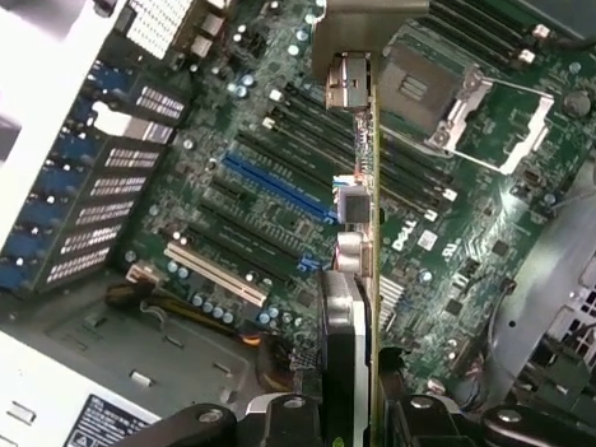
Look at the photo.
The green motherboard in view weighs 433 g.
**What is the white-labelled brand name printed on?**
The green motherboard

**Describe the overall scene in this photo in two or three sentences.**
The view looks down into an open computer case with a large green circuit board full of slots and connectors. A circuit card seen edge-on is held upright in the middle of the view by a dark gripper at the bottom. Metal case panels and brackets surround the board.

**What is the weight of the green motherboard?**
The green motherboard weighs 433 g.

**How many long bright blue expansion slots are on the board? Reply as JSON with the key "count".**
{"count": 1}

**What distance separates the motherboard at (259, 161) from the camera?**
38.8 centimetres

